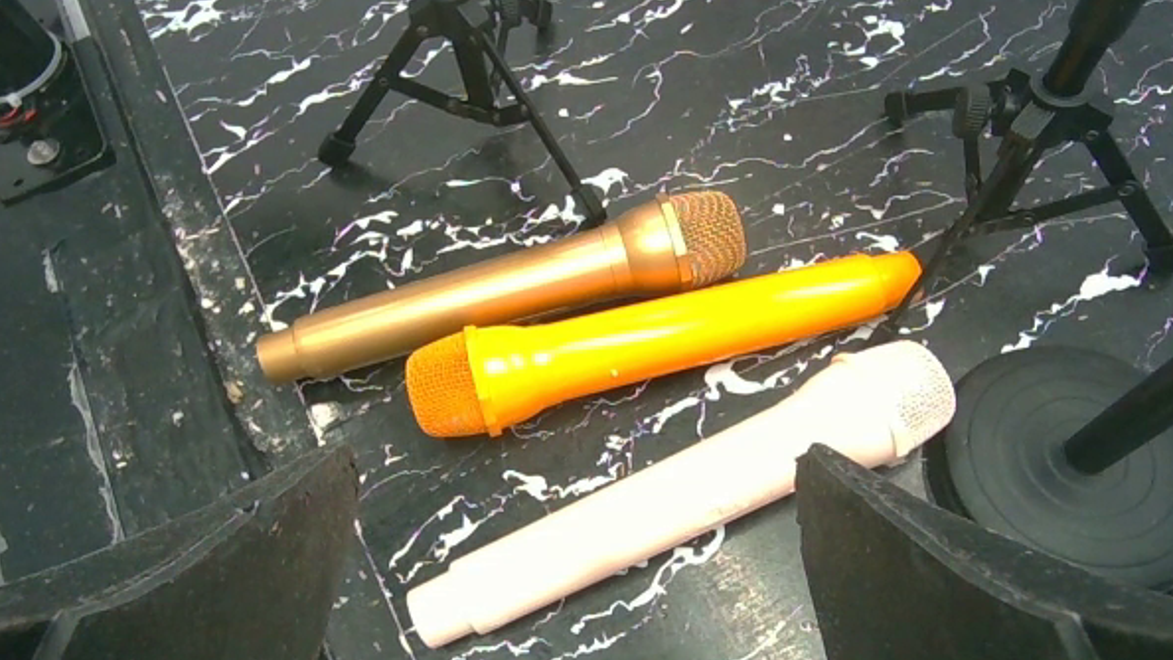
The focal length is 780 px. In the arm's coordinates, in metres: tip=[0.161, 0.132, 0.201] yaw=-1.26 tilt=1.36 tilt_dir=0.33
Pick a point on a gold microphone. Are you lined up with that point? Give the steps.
Gold microphone: at (678, 244)
Where the gripper would land if it went straight down: (624, 629)
Offset right in the image ≈ 0.031 m
Offset up in the image ≈ 0.157 m
Image right, in the arm's axes = (cos(yaw), sin(yaw)) = (cos(-1.26), sin(-1.26)) = (0.306, -0.952)
Image up, in the arm's axes = (-sin(yaw), cos(yaw)) = (0.952, 0.306)
Move = offset right · image right + offset up · image up = 0.031 · (0.306, -0.952) + 0.157 · (0.952, 0.306) = (0.159, 0.019) m
Target = tip + move = (0.161, 0.132) + (0.159, 0.019) = (0.320, 0.151) m
Length of the move = √(0.159² + 0.019²) = 0.160 m
Lined up (within 0.02 m)? 0.160 ≥ 0.02, so no
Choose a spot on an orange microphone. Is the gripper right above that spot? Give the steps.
Orange microphone: at (484, 378)
Where the gripper would land if it went straight down: (624, 629)
Offset right in the image ≈ -0.053 m
Offset up in the image ≈ 0.094 m
Image right, in the arm's axes = (cos(yaw), sin(yaw)) = (cos(-1.26), sin(-1.26)) = (0.306, -0.952)
Image up, in the arm's axes = (-sin(yaw), cos(yaw)) = (0.952, 0.306)
Move = offset right · image right + offset up · image up = -0.053 · (0.306, -0.952) + 0.094 · (0.952, 0.306) = (0.073, 0.079) m
Target = tip + move = (0.161, 0.132) + (0.073, 0.079) = (0.234, 0.211) m
Length of the move = √(0.073² + 0.079²) = 0.108 m
Lined up (within 0.02 m)? 0.108 ≥ 0.02, so no
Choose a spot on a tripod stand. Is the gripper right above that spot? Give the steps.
Tripod stand: at (470, 12)
Where the gripper would land if it went straight down: (624, 629)
Offset right in the image ≈ -0.059 m
Offset up in the image ≈ 0.260 m
Image right, in the arm's axes = (cos(yaw), sin(yaw)) = (cos(-1.26), sin(-1.26)) = (0.306, -0.952)
Image up, in the arm's axes = (-sin(yaw), cos(yaw)) = (0.952, 0.306)
Move = offset right · image right + offset up · image up = -0.059 · (0.306, -0.952) + 0.260 · (0.952, 0.306) = (0.229, 0.136) m
Target = tip + move = (0.161, 0.132) + (0.229, 0.136) = (0.390, 0.268) m
Length of the move = √(0.229² + 0.136²) = 0.266 m
Lined up (within 0.02 m)? 0.266 ≥ 0.02, so no
